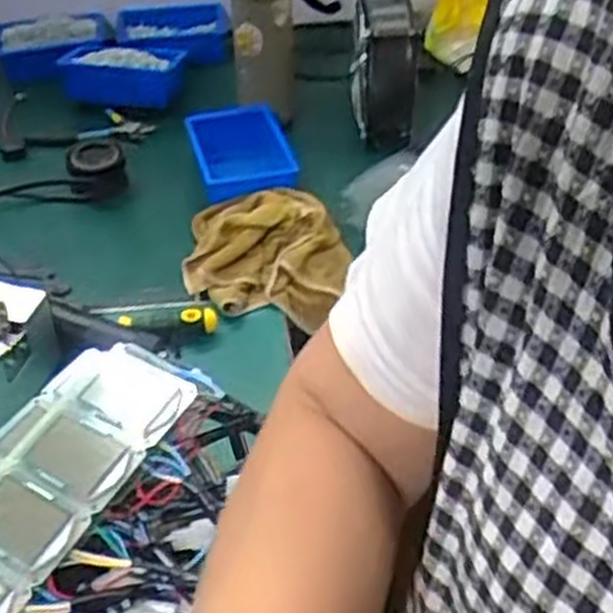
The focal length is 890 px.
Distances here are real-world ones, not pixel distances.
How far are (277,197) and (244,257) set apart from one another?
90 millimetres

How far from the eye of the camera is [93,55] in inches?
44.15

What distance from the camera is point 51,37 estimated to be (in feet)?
3.832

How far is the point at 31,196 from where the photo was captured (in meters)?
0.902

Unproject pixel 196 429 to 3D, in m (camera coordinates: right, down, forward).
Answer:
(-0.069, 0.077, 0.552)

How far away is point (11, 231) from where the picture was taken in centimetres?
91.5

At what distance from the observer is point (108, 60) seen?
1115 millimetres

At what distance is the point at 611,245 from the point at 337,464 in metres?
0.123

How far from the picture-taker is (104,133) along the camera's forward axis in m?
1.050

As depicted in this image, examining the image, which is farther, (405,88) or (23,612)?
(405,88)

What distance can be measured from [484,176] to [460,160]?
13 mm

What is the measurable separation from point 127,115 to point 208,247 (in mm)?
303

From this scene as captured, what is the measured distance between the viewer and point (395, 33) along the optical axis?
0.965 m

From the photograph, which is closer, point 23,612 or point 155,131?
point 23,612

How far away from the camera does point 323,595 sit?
0.917 feet

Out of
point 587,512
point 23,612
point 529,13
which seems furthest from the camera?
point 23,612

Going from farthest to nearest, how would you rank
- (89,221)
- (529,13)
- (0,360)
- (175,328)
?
(89,221)
(175,328)
(0,360)
(529,13)

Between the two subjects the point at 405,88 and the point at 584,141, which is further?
the point at 405,88

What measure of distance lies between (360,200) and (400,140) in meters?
0.140

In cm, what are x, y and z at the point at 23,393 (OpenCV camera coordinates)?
(-22.5, 6.9, 69.2)

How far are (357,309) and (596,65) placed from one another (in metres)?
0.124

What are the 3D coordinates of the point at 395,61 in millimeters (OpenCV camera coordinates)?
(94, -263, 976)

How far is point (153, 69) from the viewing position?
1085 mm
